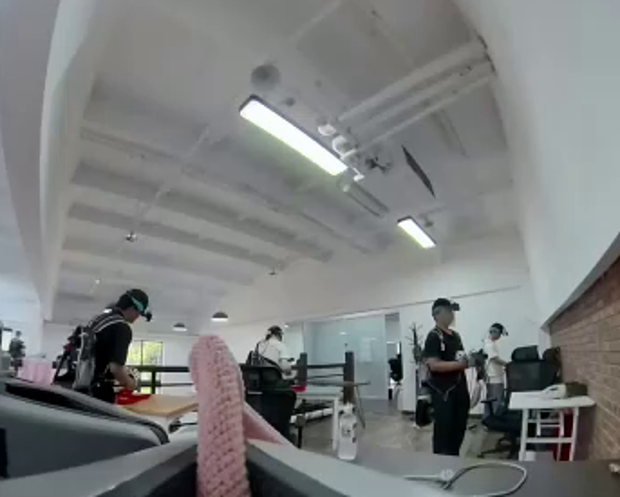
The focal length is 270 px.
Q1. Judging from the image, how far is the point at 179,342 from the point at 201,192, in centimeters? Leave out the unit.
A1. 319.8

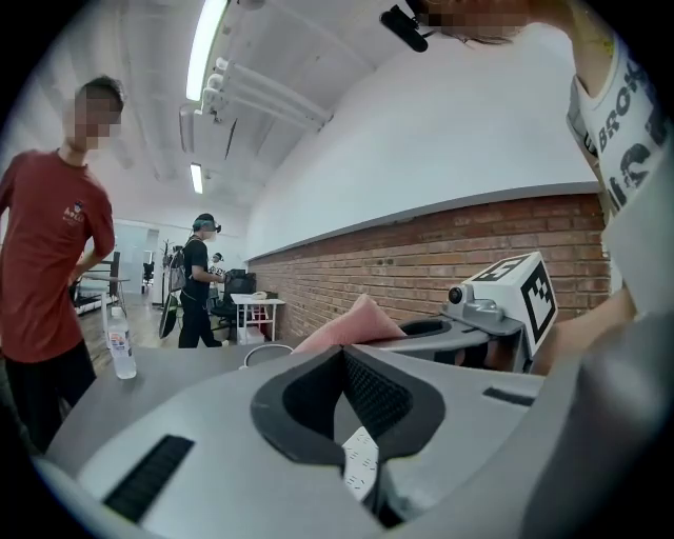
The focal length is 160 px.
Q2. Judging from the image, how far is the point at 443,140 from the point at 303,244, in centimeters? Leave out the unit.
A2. 154.9

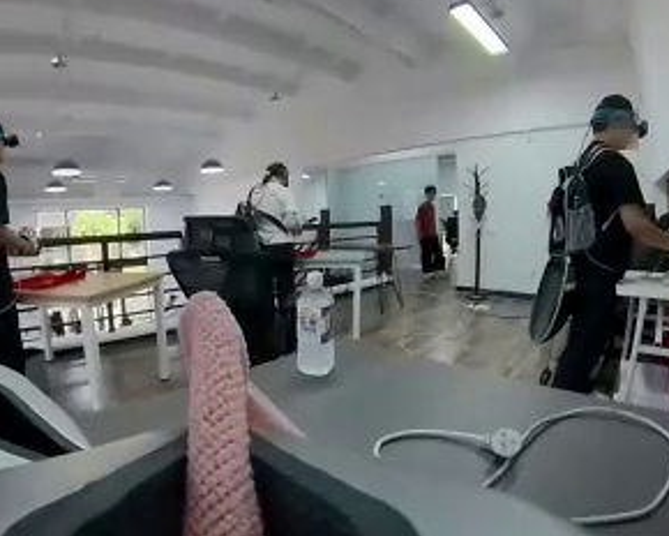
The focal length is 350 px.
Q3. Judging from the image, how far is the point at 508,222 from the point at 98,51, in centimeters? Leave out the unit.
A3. 587.8

